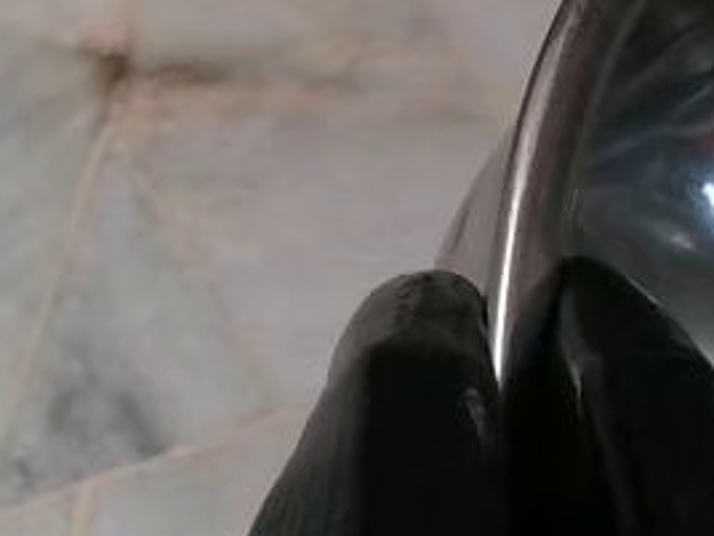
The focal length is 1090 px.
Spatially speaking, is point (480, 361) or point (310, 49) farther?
point (310, 49)

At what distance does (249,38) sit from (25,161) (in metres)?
0.17

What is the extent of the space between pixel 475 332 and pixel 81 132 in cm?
69.5

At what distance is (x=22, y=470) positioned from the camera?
0.68 metres

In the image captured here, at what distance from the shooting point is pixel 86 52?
2.506 ft

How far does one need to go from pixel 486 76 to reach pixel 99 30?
276 mm

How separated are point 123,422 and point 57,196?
0.16 m

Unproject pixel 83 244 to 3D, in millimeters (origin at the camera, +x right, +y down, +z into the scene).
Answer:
(-177, -16, 720)

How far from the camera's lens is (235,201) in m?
0.74

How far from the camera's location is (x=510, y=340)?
0.286 feet

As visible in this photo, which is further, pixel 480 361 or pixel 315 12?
pixel 315 12

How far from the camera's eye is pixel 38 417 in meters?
0.69

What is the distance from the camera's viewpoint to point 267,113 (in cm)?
75.7

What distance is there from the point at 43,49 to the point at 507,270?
2.390 feet

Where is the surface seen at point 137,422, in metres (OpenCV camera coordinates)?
(-0.137, 0.097, 0.695)

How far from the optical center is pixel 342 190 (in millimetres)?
746

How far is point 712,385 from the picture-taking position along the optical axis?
0.249ft

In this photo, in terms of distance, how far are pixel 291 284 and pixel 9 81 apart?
24.1cm

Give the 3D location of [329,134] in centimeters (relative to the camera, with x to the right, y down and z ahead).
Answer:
(-1.9, -9.3, 75.7)

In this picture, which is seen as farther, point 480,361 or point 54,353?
point 54,353

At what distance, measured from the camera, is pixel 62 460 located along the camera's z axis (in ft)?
2.25
